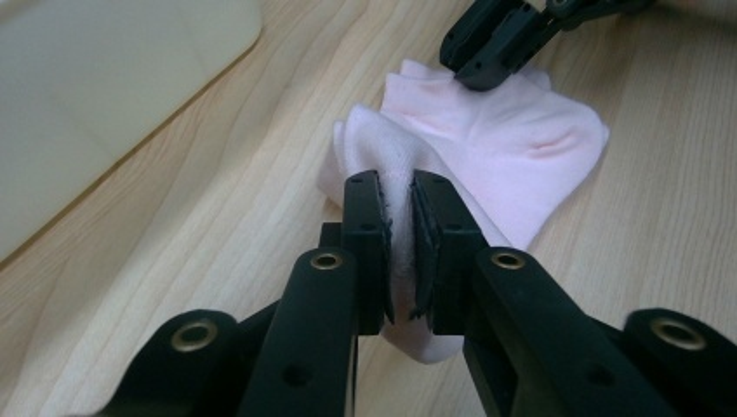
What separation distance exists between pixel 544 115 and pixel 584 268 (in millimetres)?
67

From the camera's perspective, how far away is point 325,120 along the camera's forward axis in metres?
0.181

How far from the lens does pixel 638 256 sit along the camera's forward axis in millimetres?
150

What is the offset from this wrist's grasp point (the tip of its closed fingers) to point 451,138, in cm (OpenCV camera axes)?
(2.6, -3.3, 5.5)

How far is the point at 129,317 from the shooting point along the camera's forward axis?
0.138 meters

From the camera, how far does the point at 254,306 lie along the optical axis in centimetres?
14.0

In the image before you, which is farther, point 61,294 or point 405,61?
point 405,61

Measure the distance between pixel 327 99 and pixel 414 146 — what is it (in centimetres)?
9.1

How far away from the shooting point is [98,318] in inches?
5.42

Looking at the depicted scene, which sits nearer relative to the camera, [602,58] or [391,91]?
[391,91]

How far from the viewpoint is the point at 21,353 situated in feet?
0.434

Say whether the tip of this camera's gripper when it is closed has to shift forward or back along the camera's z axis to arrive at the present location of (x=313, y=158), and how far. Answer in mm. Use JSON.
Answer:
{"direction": "forward", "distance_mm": 59}

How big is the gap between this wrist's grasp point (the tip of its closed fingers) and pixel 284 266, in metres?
0.060

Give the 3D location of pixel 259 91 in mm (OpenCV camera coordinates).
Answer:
(-55, -59, 189)

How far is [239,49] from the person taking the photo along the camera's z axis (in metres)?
0.193

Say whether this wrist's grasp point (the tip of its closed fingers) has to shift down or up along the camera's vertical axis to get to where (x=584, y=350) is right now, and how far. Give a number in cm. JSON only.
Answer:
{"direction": "down", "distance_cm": 1.7}

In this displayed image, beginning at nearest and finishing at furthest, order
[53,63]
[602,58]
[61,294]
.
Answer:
[53,63]
[61,294]
[602,58]

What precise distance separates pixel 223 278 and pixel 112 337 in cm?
4.3

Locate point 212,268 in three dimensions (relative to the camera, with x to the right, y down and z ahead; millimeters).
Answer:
(-61, 23, 147)

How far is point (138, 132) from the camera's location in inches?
6.54

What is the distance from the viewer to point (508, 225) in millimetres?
147

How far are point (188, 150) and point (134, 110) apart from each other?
26 millimetres

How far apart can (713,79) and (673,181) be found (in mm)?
76

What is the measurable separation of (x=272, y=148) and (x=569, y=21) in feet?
0.437

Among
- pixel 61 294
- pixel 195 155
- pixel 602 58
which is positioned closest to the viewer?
pixel 61 294

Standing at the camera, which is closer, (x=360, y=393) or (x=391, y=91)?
(x=360, y=393)

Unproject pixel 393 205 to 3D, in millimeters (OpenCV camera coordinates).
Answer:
(7, -1, 99)
